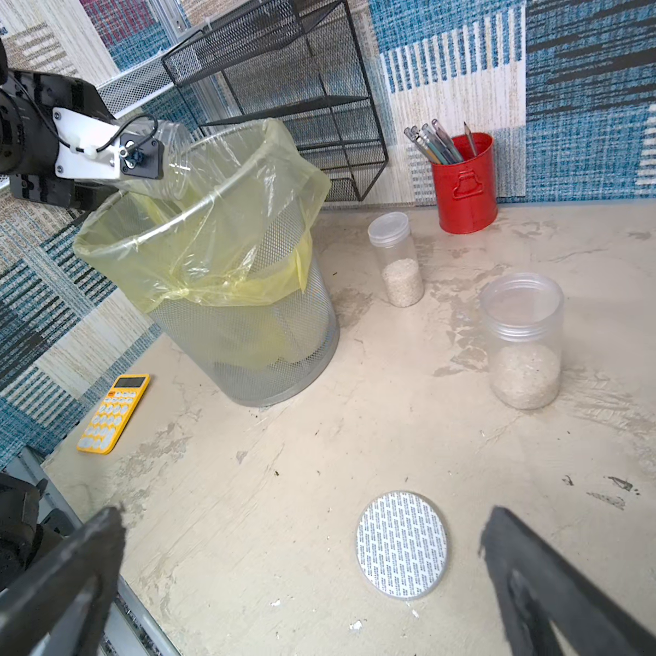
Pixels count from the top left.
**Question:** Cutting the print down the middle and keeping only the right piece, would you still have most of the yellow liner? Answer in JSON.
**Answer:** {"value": "no"}

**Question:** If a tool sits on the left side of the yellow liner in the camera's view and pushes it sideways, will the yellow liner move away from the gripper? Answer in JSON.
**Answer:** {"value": "no"}

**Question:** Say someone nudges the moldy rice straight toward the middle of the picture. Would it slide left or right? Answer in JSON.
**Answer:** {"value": "left"}

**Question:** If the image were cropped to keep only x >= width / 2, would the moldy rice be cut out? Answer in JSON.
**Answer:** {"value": "no"}

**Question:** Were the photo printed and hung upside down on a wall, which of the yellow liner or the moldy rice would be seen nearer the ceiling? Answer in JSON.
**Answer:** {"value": "the moldy rice"}

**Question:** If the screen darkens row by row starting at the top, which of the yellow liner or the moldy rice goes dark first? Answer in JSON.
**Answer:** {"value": "the yellow liner"}

